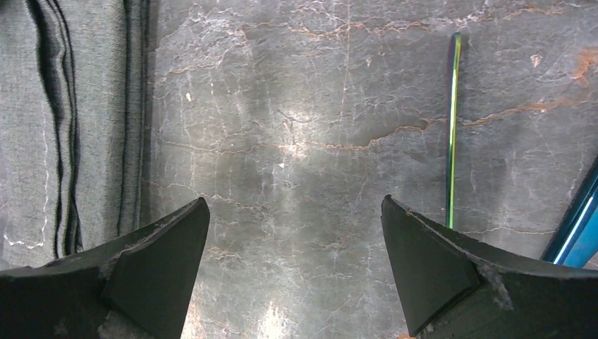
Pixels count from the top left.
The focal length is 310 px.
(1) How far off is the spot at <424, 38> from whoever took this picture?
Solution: 147 mm
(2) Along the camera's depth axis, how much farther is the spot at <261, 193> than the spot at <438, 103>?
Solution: 45 mm
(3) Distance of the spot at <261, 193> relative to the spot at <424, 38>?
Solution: 124 mm
